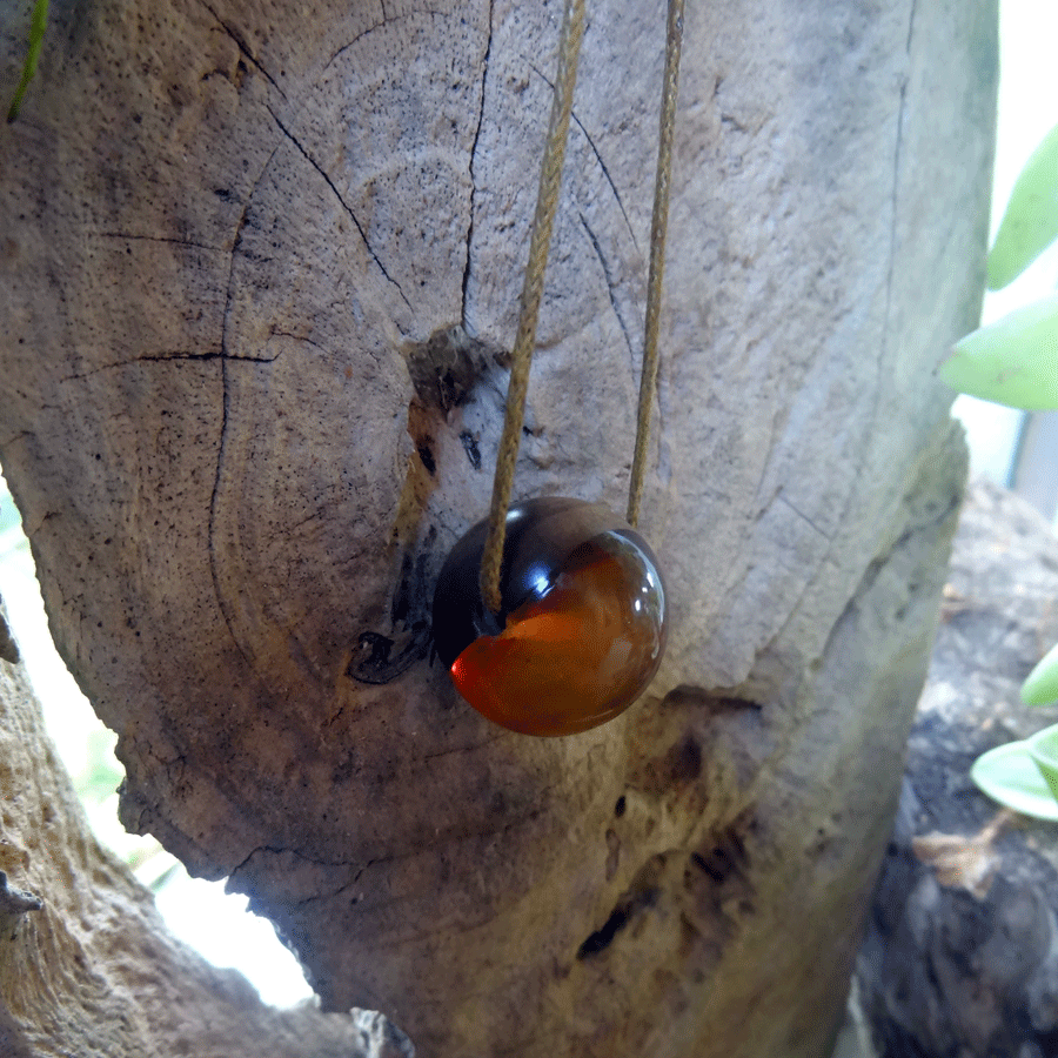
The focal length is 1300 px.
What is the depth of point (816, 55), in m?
0.168
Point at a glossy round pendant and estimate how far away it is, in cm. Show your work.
Position in the image: (554, 620)
Edges: (476, 709), (631, 528)
Size in the image = sqrt((631 - 476)^2 + (709 - 528)^2) = 238 px
Actual size: about 2.4 cm
Depth = focal length * actual size / size in the image = 1300 * 2.4 / 238 = 13.1 cm
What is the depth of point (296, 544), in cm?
14.0
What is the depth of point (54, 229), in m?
0.123
